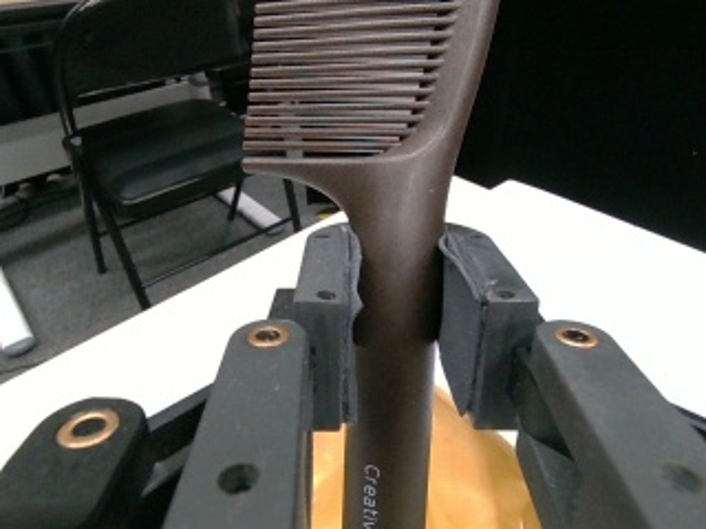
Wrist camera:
* **point [16, 128] camera depth (mm):** 1315
* **depth order the comb near [393, 274] vs point [654, 336] - farther:** point [654, 336]
* **measured depth of point [257, 199] (mm):** 1689
